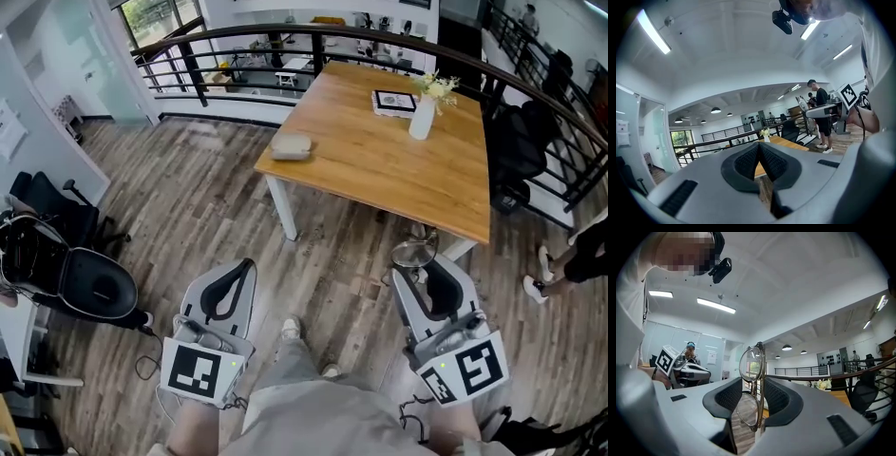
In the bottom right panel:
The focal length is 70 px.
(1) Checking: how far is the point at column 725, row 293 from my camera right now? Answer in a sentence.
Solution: From the viewpoint of this photo, the point at column 725, row 293 is 213.4 cm away.
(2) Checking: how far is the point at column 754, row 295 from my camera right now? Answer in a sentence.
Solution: From the viewpoint of this photo, the point at column 754, row 295 is 234.5 cm away.
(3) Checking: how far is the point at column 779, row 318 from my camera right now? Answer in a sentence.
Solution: From the viewpoint of this photo, the point at column 779, row 318 is 209.3 cm away.
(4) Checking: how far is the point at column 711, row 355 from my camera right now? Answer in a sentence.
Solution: From the viewpoint of this photo, the point at column 711, row 355 is 242.2 cm away.
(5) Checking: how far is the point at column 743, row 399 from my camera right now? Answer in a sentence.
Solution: From the viewpoint of this photo, the point at column 743, row 399 is 206.4 cm away.
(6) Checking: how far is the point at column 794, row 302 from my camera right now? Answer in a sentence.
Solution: From the viewpoint of this photo, the point at column 794, row 302 is 165.2 cm away.
